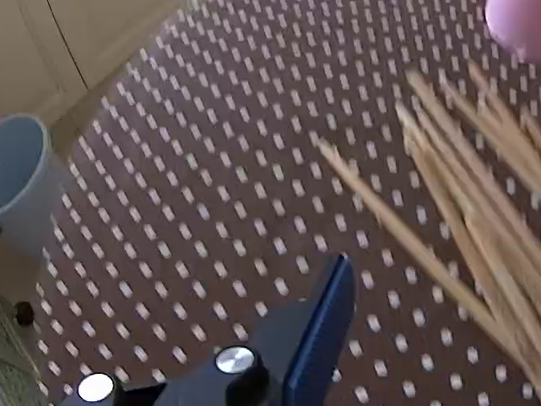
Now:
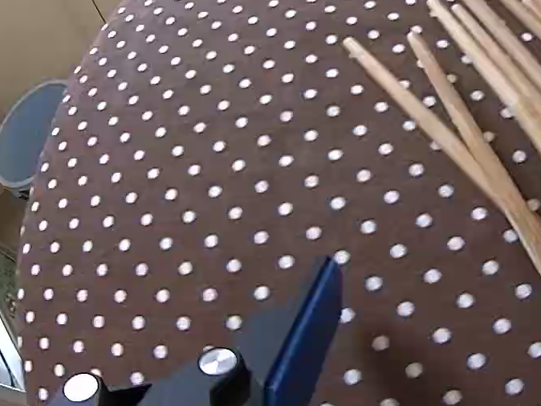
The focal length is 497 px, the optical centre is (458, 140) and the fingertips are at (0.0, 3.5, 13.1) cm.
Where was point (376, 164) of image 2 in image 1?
[355, 253]
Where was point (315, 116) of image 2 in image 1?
[301, 207]
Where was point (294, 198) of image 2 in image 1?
[286, 277]
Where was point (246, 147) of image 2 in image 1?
[243, 229]
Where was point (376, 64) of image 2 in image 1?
[352, 166]
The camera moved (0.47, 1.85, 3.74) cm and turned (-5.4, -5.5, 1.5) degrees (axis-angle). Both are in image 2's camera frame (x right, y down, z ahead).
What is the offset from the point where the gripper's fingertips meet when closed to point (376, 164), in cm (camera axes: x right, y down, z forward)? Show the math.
Match in image 1: (355, 253)
Lens distortion: too large to triangulate
Depth by eye ≈ 15.4 cm
Right of the camera = (x - centre x) × depth / focal length = (376 - 458) × 15.4 / 497 = -2.5 cm
Down from the camera = (y - centre y) × depth / focal length = (164 - 140) × 15.4 / 497 = 0.7 cm
Offset = (right, down, depth) - fingertips = (-2.5, 0.7, 15.4) - (0.0, 3.5, 13.1) = (-2.5, -2.8, 2.3) cm
Between the fingers? no
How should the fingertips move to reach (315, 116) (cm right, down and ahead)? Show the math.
Match in image 1: (301, 207)
Lens distortion: too large to triangulate
Depth by eye ≈ 16.3 cm
Right of the camera = (x - centre x) × depth / focal length = (315 - 458) × 16.3 / 497 = -4.7 cm
Down from the camera = (y - centre y) × depth / focal length = (116 - 140) × 16.3 / 497 = -0.8 cm
Offset = (right, down, depth) - fingertips = (-4.7, -0.8, 16.3) - (0.0, 3.5, 13.1) = (-4.7, -4.3, 3.2) cm
Between the fingers? no
